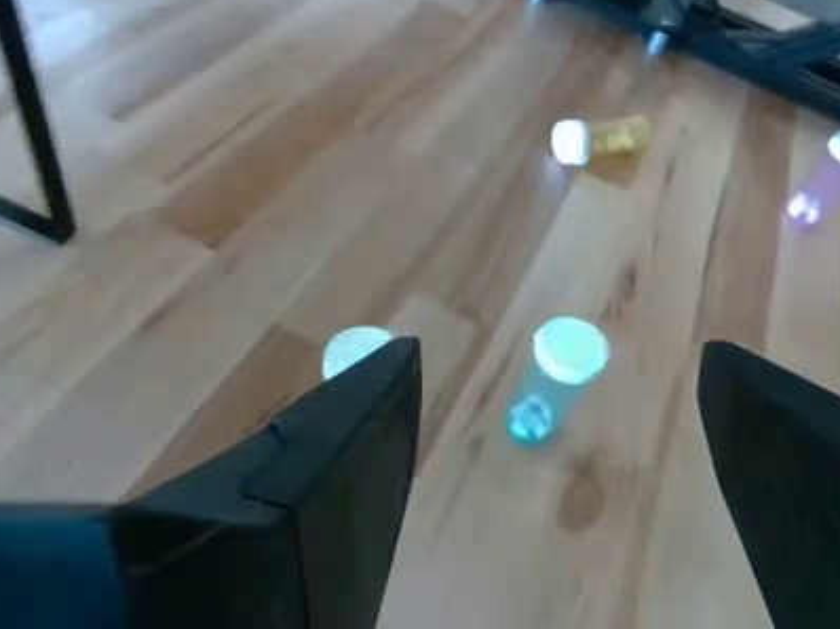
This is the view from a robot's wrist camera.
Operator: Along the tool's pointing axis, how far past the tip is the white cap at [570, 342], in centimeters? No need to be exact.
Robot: 13cm.
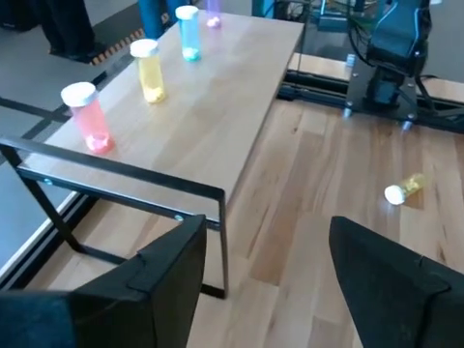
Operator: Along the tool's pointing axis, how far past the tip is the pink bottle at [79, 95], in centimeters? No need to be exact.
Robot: 17cm.
